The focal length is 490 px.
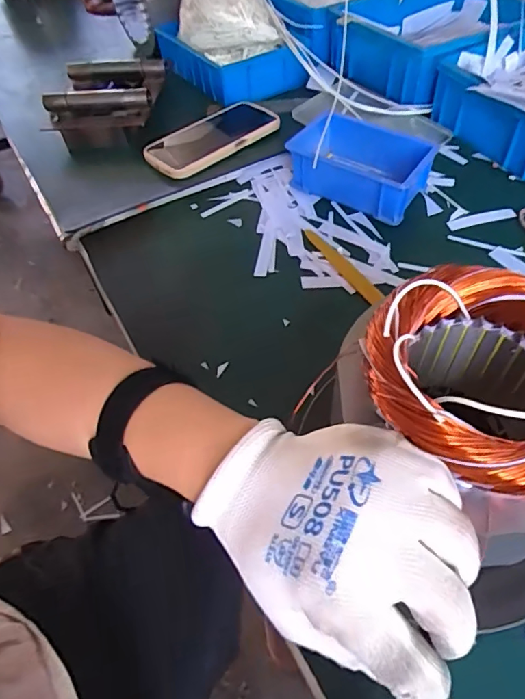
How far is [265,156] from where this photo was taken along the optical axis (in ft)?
1.95

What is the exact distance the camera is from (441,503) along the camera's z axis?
0.20m

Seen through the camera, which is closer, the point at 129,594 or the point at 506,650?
the point at 506,650

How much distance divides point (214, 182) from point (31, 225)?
1.64 meters

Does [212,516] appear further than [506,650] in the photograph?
No

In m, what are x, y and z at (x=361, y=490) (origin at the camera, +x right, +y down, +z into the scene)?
(0.041, 0.057, 0.201)

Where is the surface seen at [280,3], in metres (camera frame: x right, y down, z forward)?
(0.027, -0.525, 0.694)

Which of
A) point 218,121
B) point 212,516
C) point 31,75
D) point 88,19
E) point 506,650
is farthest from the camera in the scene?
point 88,19

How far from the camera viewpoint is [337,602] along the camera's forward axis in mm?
184

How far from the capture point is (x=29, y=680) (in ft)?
1.18

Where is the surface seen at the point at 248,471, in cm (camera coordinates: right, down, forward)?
(-0.6, 5.6, 23.4)

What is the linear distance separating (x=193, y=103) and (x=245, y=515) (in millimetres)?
623

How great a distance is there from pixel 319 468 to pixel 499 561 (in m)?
0.14

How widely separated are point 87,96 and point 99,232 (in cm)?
21.3

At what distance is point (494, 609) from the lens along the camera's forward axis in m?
0.29

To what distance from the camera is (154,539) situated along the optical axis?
1.761 ft

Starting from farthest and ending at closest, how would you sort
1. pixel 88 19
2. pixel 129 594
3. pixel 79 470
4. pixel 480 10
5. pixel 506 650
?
1. pixel 79 470
2. pixel 88 19
3. pixel 480 10
4. pixel 129 594
5. pixel 506 650

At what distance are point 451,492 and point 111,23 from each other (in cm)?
108.9

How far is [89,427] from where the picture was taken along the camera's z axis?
298mm

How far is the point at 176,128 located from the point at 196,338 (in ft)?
1.00

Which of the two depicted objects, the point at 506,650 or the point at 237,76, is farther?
the point at 237,76

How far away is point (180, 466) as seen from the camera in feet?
0.86

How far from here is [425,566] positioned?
0.610ft
